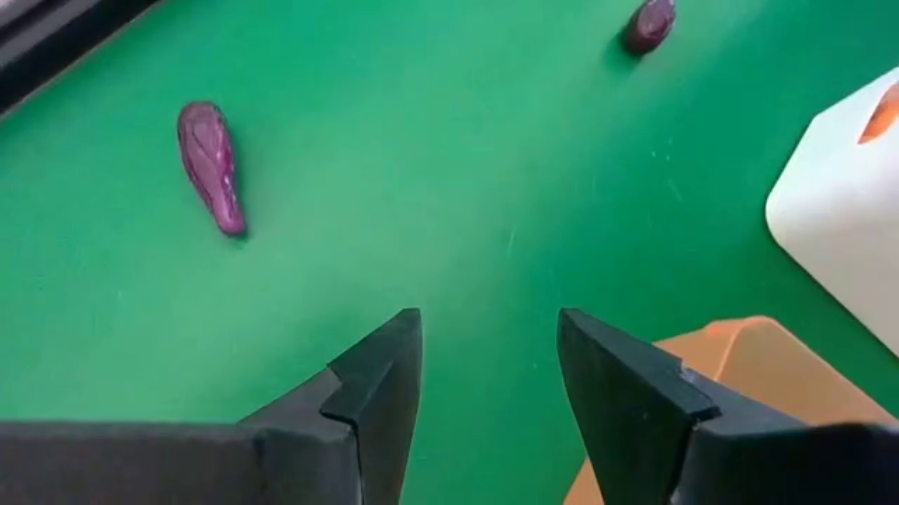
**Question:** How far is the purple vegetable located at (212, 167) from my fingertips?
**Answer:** ~15.2 cm

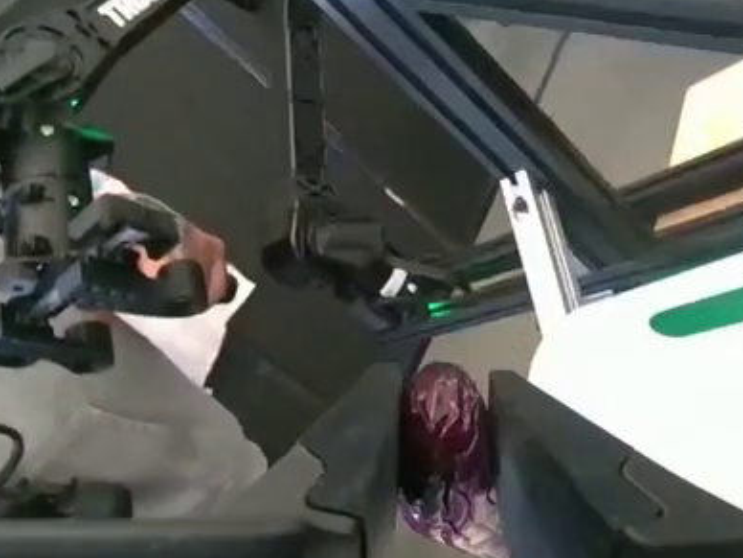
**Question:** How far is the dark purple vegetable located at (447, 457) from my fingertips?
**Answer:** ~1.7 cm

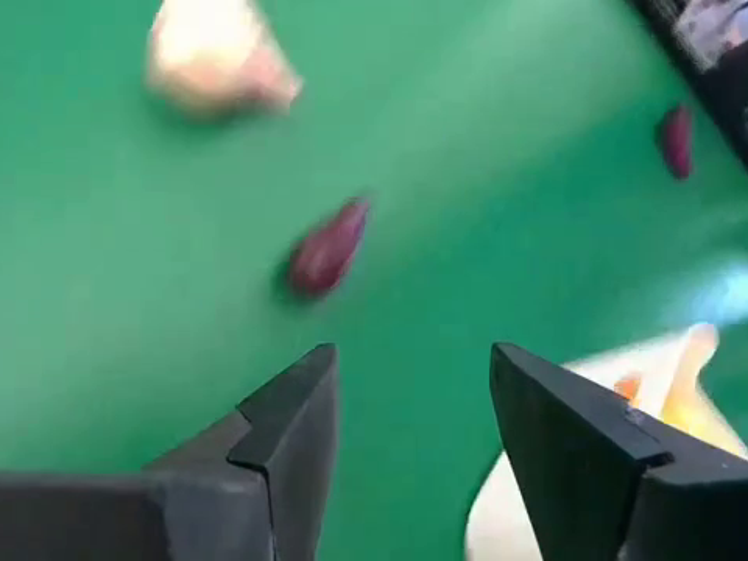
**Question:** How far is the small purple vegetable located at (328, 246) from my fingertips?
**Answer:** ~10.8 cm

